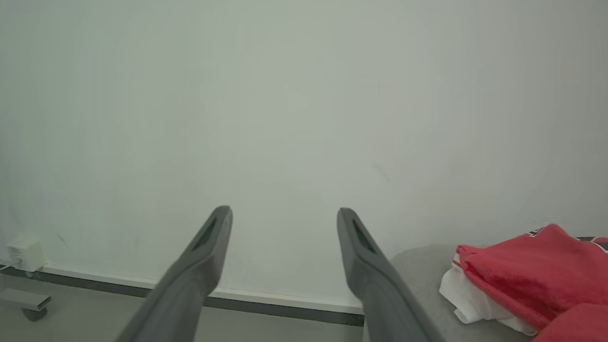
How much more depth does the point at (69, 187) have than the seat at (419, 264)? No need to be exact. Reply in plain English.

25 cm more distance.

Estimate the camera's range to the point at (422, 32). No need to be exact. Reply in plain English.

Maybe 49 cm.

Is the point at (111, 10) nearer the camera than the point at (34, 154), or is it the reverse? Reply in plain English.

The point at (111, 10).

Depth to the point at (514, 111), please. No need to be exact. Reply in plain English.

That's 51 cm.

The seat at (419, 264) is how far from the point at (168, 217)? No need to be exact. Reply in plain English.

Roughly 59 cm.

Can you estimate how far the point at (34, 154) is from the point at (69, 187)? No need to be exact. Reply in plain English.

Roughly 13 cm in a straight line.

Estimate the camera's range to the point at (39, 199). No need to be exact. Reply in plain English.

I'd estimate 69 cm.

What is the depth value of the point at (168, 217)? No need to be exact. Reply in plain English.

Around 66 cm.

